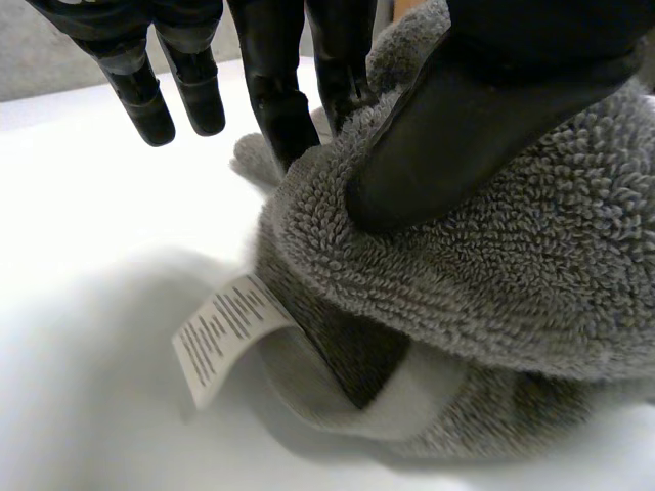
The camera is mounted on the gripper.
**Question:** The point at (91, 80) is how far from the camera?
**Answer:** approximately 618 mm

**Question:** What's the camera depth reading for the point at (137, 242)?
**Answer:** approximately 254 mm

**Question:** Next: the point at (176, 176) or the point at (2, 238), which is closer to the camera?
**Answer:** the point at (2, 238)

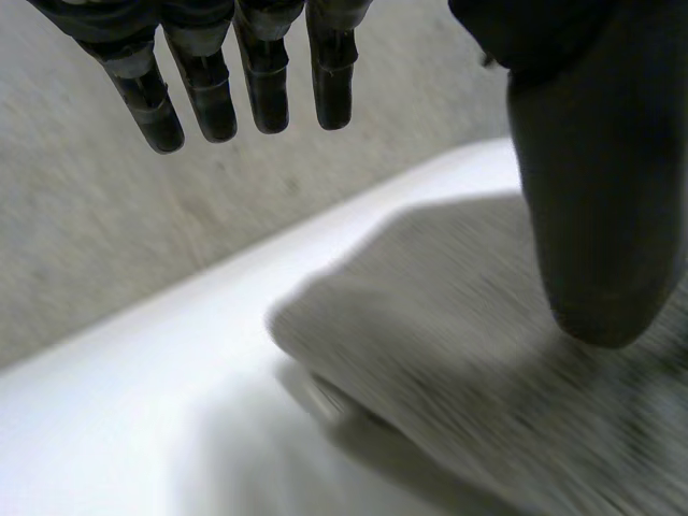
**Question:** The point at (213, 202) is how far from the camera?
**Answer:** approximately 714 mm

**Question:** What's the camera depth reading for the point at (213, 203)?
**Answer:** approximately 714 mm

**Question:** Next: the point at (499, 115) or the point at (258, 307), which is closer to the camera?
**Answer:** the point at (258, 307)

